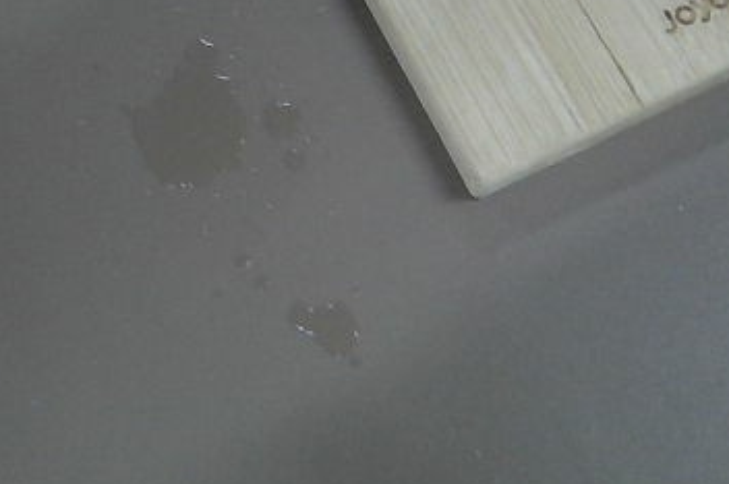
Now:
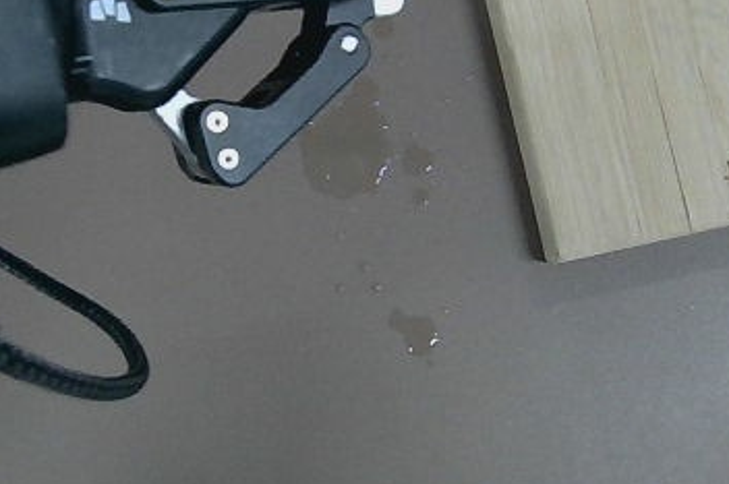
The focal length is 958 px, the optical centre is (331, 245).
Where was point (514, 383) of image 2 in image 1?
[472, 361]
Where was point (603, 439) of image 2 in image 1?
[612, 406]
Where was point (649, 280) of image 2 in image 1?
[613, 187]
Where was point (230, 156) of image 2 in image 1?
moved
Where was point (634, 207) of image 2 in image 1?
[560, 96]
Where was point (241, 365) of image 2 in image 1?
[112, 422]
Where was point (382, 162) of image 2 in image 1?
[237, 131]
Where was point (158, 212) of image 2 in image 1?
out of view
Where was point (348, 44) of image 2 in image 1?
moved
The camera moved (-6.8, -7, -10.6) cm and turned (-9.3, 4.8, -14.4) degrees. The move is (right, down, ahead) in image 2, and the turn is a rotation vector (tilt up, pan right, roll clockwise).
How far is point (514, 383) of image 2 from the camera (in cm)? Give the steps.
Same point in image 1: (472, 361)
Lens distortion: small
Without the rotation = (472, 361) rotated by (9.3, -4.8, 14.4) degrees = (377, 227)
Disparity in y = 227 - 383 = -156 px
Pixels from centre = 227 - 245 = -18 px
Depth = (focal length * move down - pixels from centre * move ahead) / disparity = (958 * (-7) - (-18) * (-10.6)) / (-156) = (-6706 - 190.8) / (-156) = -6896.8 / (-156) = 44.2 cm
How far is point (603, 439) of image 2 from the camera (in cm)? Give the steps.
Same point in image 1: (612, 406)
Lens distortion: small
Without the rotation = (612, 406) rotated by (9.3, -4.8, 14.4) degrees = (495, 301)
Disparity in y = 301 - 439 = -138 px
Pixels from centre = 301 - 245 = 56 px
Depth = (focal length * move down - pixels from centre * move ahead) / disparity = (958 * (-7) - 56 * (-10.6)) / (-138) = (-6706 - (-593.6)) / (-138) = -6112.4 / (-138) = 44.3 cm
